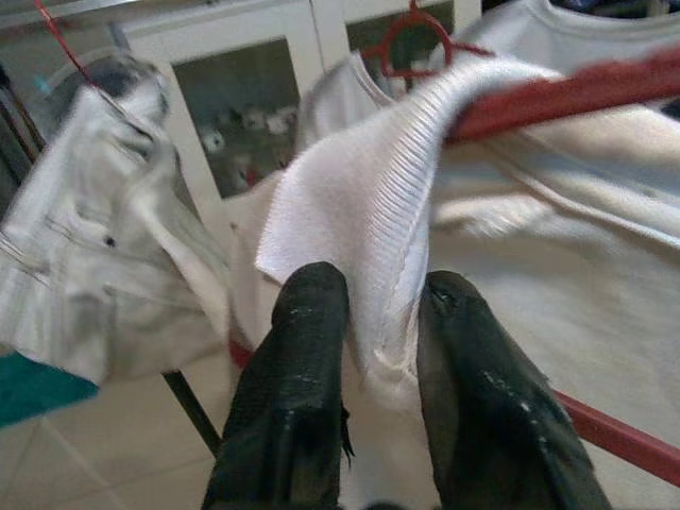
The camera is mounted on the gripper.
Which is at a greater distance from the camera, pixel <640, 94> or pixel <325, 167>? pixel <325, 167>
Distance of pixel <640, 94> relative to pixel <480, 198> in cm? Roughly is fine. Leave out the unit. 4
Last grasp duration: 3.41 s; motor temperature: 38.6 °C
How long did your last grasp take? Your last grasp took 3.41 s.
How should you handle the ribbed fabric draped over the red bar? Pinch gently, avoid stretching it
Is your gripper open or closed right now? Partly open
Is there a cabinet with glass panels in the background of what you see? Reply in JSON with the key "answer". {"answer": "yes"}
By what amount is pixel <354, 55> deeper than pixel <480, 198> in cm? Roughly is fine. Leave out the unit. 41
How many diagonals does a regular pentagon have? Five diagonals
Any idea how far pixel <325, 167> is from the white collar located at <368, 202> in cm? Roughly is fine. Leave out the unit. 2
